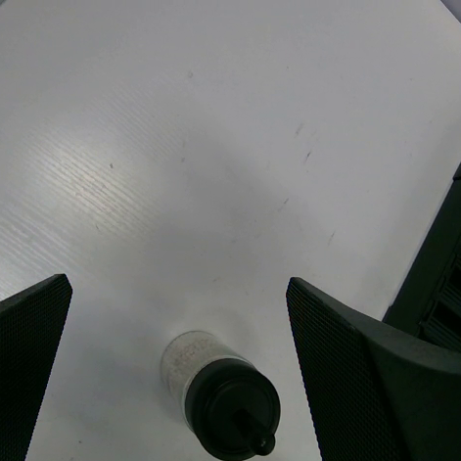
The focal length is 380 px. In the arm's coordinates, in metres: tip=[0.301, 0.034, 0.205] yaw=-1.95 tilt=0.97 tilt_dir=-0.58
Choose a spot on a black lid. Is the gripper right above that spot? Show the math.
Black lid: at (233, 401)
Where the gripper would land: (124, 270)
Gap right in the picture ~ 0.060 m
Gap up in the picture ~ -0.081 m
Picture right, in the arm's axes = (cos(yaw), sin(yaw)) = (cos(-1.95), sin(-1.95)) = (-0.370, -0.929)
Picture up, in the arm's axes = (-sin(yaw), cos(yaw)) = (0.929, -0.370)
Move = gap right * picture right + gap up * picture up = 0.060 * (-0.370, -0.929) + (-0.081) * (0.929, -0.370) = (-0.097, -0.026) m
Goal = tip + move = (0.301, 0.034) + (-0.097, -0.026) = (0.204, 0.008) m
Length of the move = sqrt((-0.097)**2 + (-0.026)**2) = 0.100 m
Lined up (within 0.02 m)? 0.100 >= 0.02, so no
